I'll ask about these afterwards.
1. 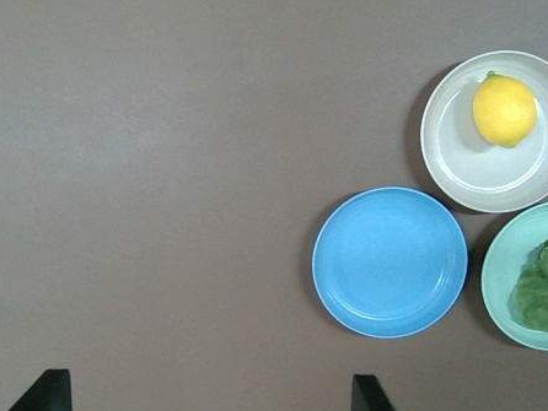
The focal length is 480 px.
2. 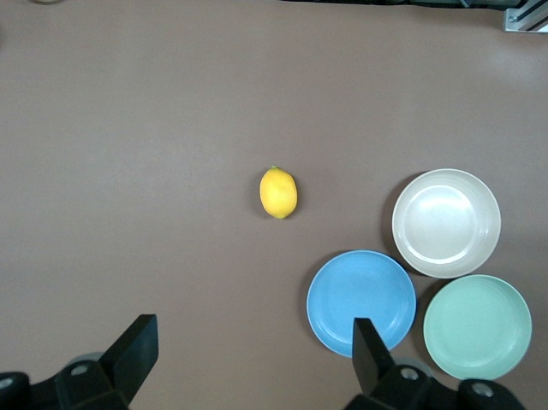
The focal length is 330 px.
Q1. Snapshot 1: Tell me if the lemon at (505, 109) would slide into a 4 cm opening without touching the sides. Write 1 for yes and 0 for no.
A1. 0

